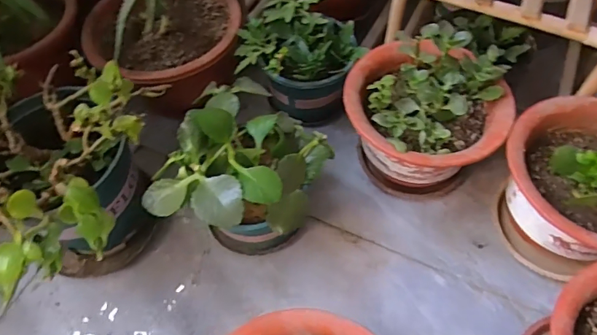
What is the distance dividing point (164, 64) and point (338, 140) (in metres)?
0.279

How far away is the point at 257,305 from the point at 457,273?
0.255 m

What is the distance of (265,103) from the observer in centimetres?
72.8

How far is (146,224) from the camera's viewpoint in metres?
0.597

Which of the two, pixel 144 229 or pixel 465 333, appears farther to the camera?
pixel 144 229

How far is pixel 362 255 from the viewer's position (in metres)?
0.586

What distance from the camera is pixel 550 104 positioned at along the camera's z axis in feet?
1.723

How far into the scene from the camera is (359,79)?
1.836ft

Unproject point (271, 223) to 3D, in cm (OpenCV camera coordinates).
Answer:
(-2.8, 5.9, 47.3)

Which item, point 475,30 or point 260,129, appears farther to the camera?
point 475,30

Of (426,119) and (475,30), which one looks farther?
(475,30)

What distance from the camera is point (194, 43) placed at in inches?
25.50

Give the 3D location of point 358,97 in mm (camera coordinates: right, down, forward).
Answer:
(74, -87, 545)

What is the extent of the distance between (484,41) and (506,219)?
252 mm

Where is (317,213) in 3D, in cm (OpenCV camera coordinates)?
(2.6, 6.3, 61.0)

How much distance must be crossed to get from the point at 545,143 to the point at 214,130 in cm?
40.8

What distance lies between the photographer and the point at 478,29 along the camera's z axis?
0.626 m

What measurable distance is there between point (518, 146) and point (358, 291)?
256 millimetres

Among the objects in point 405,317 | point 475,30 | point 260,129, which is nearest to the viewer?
point 260,129

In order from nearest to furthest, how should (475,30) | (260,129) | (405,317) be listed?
1. (260,129)
2. (405,317)
3. (475,30)

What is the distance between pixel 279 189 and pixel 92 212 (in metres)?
0.171

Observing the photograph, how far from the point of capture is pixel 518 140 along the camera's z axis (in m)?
0.502

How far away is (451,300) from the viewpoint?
1.808 ft
